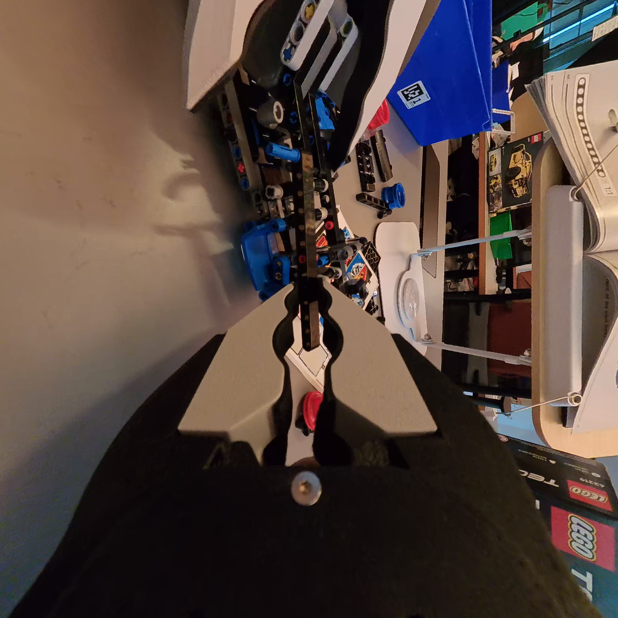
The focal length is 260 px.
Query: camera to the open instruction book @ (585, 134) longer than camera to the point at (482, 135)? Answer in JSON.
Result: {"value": false}
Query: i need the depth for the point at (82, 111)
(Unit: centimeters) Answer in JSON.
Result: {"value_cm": 11.0}
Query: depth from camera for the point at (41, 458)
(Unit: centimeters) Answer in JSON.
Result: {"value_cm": 10.0}
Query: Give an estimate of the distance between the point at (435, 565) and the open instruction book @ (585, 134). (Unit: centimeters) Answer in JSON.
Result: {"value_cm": 36.0}
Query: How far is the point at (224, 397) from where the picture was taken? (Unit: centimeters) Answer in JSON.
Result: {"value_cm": 7.1}
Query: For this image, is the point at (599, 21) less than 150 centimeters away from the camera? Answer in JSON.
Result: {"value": false}
